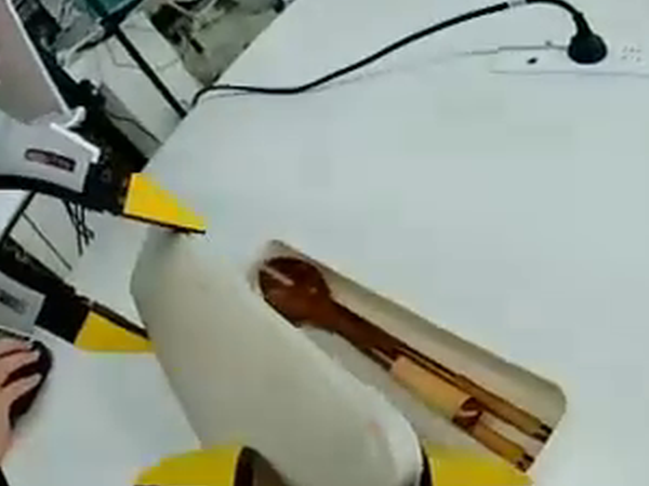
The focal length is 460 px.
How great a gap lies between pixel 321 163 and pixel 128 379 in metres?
0.262

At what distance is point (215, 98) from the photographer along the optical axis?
2.096ft

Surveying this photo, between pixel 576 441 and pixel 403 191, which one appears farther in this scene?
pixel 403 191

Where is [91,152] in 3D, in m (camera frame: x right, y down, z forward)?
(-0.114, -0.045, 0.200)

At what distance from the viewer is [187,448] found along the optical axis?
28.9cm

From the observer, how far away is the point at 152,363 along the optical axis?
14.13 inches

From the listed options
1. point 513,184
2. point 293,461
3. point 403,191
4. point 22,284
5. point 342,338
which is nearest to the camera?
point 293,461

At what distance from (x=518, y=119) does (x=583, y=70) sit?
0.086 meters

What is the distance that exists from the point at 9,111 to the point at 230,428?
0.796 metres

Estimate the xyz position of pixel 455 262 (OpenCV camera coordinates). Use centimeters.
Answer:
(8.4, 1.2, 28.4)

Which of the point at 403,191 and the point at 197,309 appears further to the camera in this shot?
the point at 403,191

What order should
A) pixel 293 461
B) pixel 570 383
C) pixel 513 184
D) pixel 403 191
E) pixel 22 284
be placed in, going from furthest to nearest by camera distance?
pixel 403 191 > pixel 513 184 > pixel 570 383 > pixel 22 284 > pixel 293 461

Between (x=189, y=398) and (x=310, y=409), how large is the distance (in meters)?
0.082

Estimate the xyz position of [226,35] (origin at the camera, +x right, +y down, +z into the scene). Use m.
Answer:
(-0.754, -1.597, 3.206)

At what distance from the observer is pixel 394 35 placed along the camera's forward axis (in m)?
0.507

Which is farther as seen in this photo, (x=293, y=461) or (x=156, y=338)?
(x=156, y=338)

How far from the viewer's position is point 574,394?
200mm

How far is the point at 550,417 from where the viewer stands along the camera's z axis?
18.4 centimetres

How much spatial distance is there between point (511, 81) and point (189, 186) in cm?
36.1

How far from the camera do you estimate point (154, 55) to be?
1889 mm

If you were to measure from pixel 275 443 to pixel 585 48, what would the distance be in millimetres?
388

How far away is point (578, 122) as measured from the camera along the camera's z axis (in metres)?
0.301

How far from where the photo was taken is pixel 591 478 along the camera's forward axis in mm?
170
